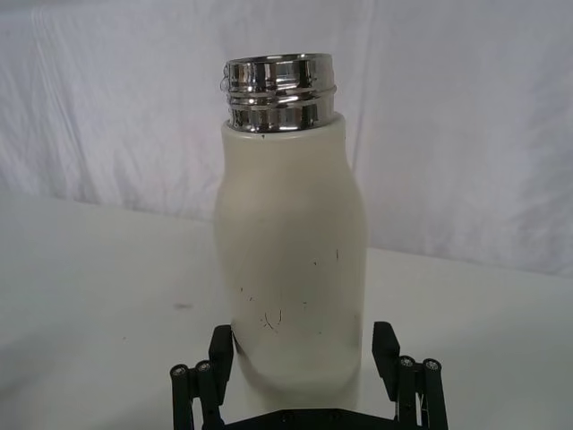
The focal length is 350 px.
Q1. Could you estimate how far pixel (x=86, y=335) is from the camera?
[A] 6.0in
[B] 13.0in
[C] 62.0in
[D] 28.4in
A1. [B] 13.0in

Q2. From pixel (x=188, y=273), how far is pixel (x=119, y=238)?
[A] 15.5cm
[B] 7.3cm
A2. [A] 15.5cm

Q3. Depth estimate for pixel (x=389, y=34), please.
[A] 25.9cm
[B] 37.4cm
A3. [B] 37.4cm

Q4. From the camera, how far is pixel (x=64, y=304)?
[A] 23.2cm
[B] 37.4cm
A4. [B] 37.4cm

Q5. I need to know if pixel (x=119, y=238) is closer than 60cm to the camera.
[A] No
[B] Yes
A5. [B] Yes

